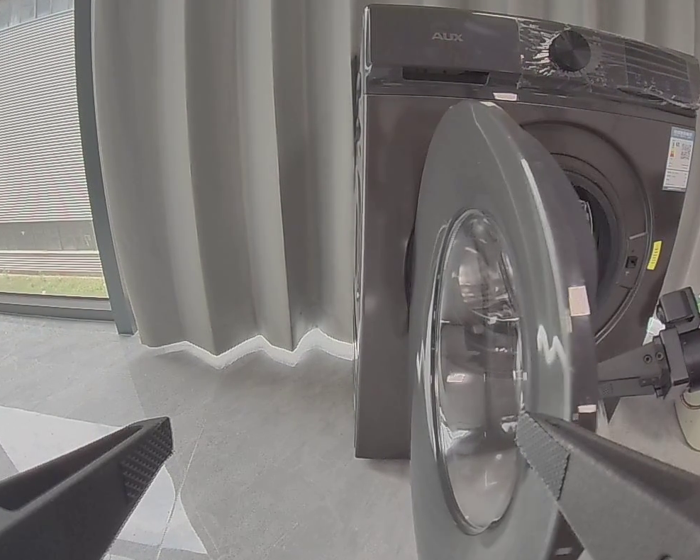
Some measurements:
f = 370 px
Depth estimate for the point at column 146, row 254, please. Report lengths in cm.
About 96 cm.

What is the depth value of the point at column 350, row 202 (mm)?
The point at column 350, row 202 sits about 913 mm away.

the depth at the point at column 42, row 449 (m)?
Looks like 0.69 m.

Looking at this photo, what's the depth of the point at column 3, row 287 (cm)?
Looks like 128 cm.

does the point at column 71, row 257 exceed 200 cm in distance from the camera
no

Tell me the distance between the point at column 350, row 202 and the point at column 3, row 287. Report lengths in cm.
They're about 163 cm apart.

